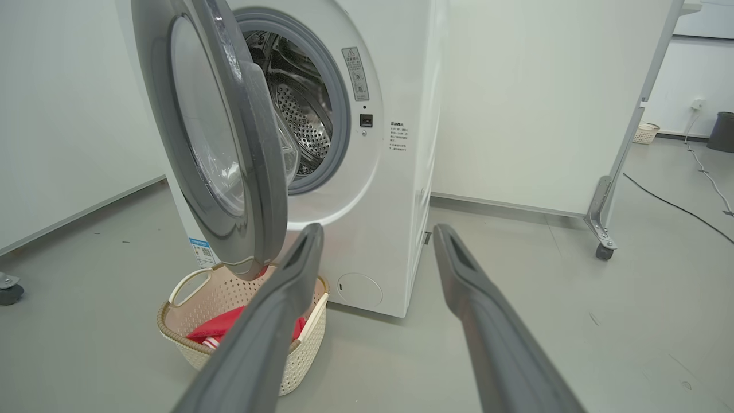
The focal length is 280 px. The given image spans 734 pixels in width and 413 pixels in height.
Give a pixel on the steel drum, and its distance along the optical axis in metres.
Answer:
(299, 108), 0.775 metres

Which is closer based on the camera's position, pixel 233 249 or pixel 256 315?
pixel 256 315

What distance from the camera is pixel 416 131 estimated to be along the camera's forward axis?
41.8cm

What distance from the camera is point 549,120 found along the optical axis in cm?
83.0

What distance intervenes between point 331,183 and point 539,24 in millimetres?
725

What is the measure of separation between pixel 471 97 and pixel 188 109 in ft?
2.527

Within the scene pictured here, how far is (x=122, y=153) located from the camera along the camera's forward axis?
41.92 inches

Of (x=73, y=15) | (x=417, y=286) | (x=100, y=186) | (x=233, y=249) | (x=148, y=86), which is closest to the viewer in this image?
(x=233, y=249)

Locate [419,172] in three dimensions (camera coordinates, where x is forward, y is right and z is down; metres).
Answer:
(0.470, 0.093, -0.054)

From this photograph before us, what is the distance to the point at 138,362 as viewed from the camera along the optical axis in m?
0.543

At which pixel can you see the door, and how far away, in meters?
(258,172), 0.259 meters

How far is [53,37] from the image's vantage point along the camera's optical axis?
79.6cm

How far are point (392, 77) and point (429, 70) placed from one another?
0.056 m

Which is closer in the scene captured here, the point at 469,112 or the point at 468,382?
the point at 468,382

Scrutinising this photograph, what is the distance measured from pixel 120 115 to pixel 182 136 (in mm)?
809

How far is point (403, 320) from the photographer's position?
2.069 ft

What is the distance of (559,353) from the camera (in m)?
0.551

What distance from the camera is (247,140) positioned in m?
0.244

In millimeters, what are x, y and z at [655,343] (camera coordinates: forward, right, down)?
(557, 616, 292)
